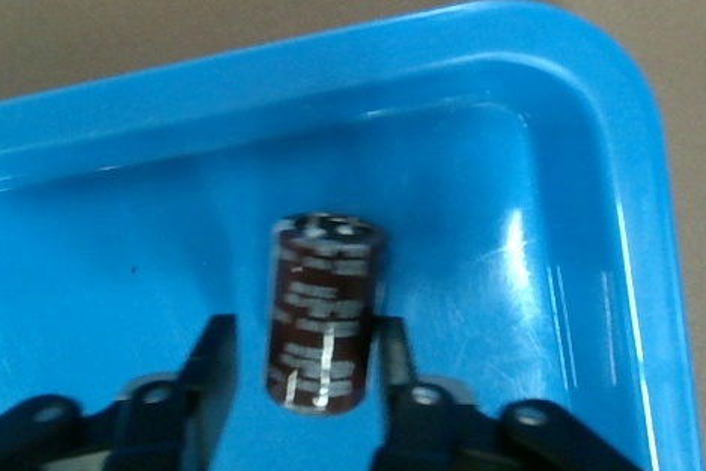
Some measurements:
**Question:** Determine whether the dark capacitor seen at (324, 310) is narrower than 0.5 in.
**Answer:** no

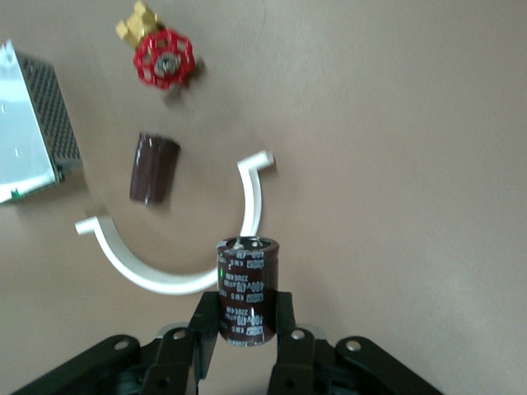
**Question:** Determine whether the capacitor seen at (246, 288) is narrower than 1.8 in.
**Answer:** yes

